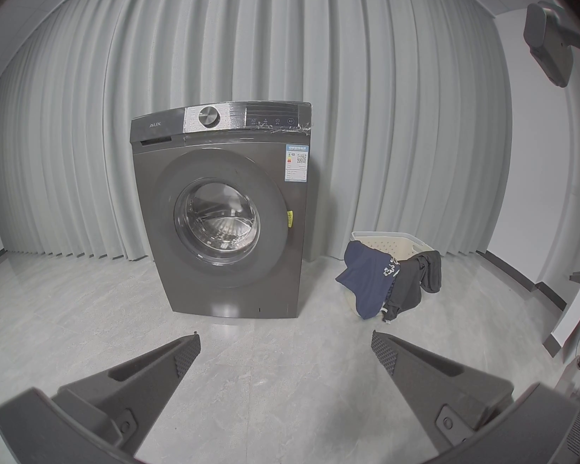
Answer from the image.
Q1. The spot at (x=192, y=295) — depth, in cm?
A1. It's 69 cm away.

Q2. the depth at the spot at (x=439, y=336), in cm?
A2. It's about 66 cm away.

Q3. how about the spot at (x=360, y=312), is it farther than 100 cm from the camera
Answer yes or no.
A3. no

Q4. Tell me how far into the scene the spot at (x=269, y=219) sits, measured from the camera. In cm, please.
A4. I'd say 56 cm.

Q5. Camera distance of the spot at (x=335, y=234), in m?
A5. Close to 1.27 m.

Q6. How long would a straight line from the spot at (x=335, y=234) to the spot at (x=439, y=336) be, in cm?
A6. Just about 87 cm.

